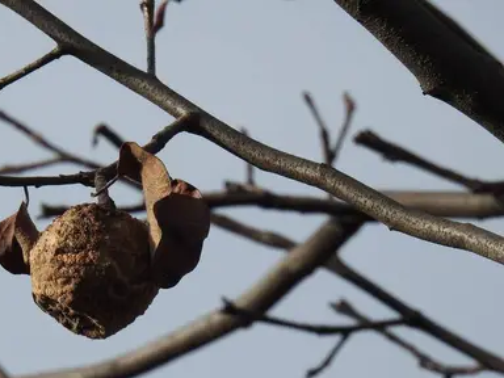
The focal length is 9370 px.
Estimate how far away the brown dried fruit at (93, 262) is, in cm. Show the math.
Endpoints: (93, 202), (93, 339)
True size ≈ 3.8 cm
Size in pixels = 339 − 202 = 137 px
Depth = focal length × true size / size in pixels = 9370 × 3.8 / 137 = 259.9 cm
